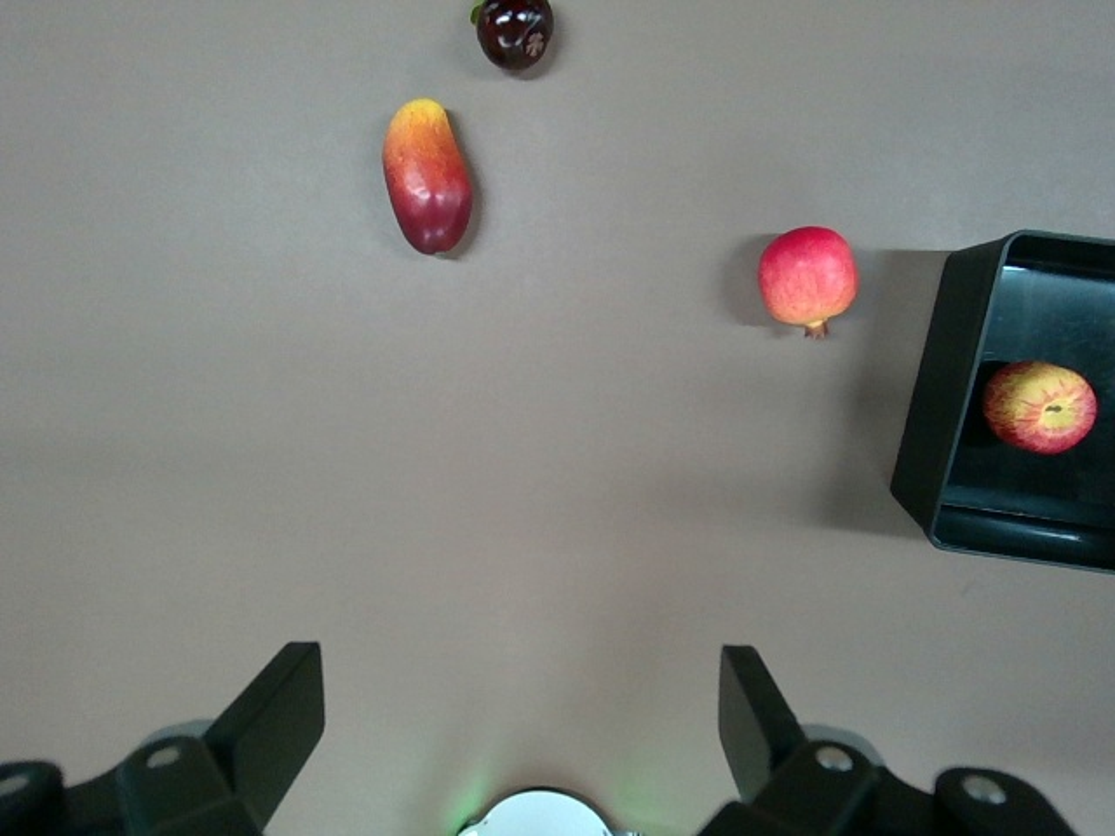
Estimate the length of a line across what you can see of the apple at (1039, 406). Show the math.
Actual size ≈ 6.8 cm
Endpoints: (1028, 449), (1051, 365)
Size in the image = sqrt((1051 - 1028)^2 + (449 - 365)^2) = 87 px
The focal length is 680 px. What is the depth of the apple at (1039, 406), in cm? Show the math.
Distance = focal length * actual size / size in the image = 680 * 6.8 / 87 = 53.1 cm
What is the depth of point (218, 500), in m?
0.661
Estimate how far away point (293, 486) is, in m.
0.653
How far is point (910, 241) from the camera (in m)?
0.567
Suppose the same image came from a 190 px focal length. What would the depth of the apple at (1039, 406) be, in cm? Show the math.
Distance = focal length * actual size / size in the image = 190 * 6.8 / 87 = 14.9 cm
